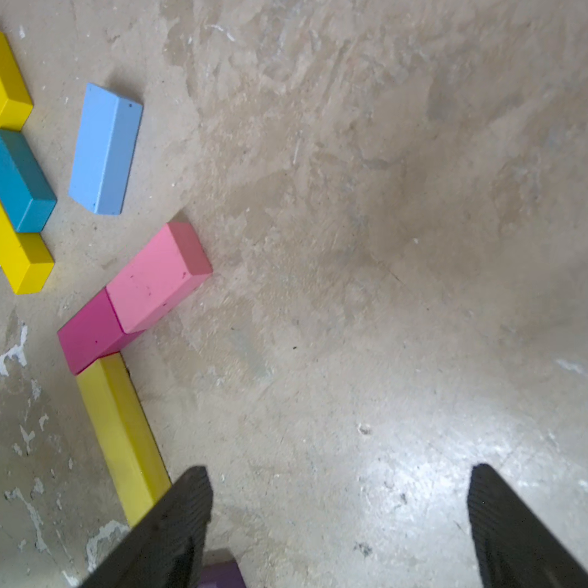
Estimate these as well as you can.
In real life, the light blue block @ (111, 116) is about 6 cm long.
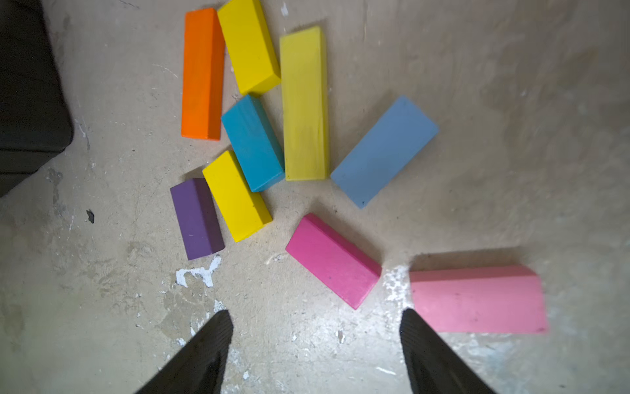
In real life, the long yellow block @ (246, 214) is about 6 cm long.
